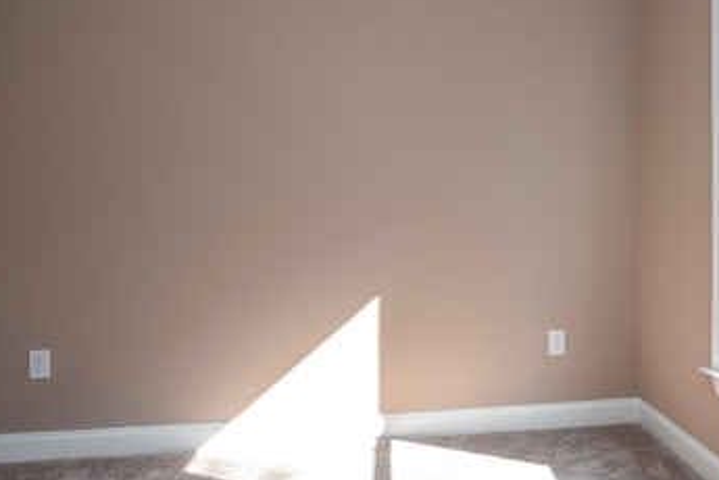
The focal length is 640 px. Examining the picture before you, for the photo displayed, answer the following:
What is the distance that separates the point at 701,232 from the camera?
7.69 ft

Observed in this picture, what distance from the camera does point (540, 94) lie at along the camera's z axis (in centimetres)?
291

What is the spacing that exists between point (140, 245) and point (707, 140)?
7.97 ft

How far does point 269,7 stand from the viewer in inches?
115

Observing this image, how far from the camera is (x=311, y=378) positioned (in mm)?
3019

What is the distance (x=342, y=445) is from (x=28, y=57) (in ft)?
7.09

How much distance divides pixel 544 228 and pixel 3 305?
2.40 meters

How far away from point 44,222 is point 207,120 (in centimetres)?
80

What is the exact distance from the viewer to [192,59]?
2.95 metres

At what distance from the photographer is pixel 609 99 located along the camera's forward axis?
9.52ft

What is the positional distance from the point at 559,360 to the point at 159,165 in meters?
2.04

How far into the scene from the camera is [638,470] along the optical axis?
8.12 feet

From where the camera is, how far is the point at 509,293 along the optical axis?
299 cm

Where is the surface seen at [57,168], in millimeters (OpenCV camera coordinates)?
(-1256, -317, 2999)

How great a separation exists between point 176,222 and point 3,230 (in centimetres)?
70

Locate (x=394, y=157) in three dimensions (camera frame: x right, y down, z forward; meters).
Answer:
(0.18, -0.38, 2.95)

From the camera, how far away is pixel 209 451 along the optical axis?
3.04 meters

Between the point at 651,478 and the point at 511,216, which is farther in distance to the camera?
the point at 511,216

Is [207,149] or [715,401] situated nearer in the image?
[715,401]

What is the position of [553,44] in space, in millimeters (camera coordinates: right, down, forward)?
(930, -935, 2894)
